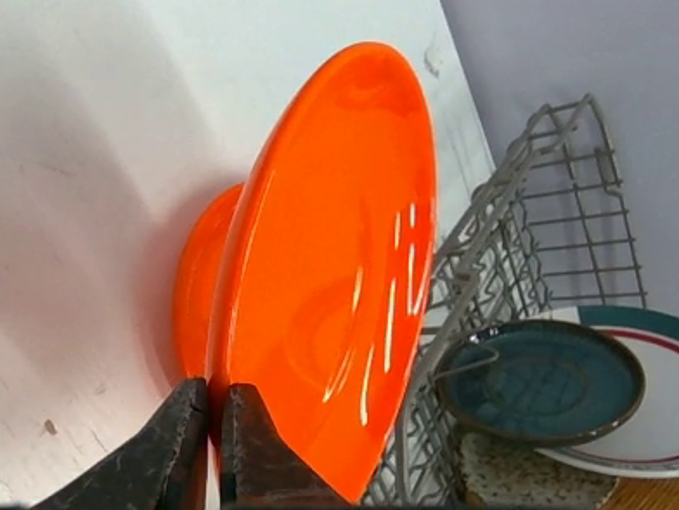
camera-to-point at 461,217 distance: 60.1 cm.
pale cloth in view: No.
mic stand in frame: No.
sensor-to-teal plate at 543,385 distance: 51.1 cm.
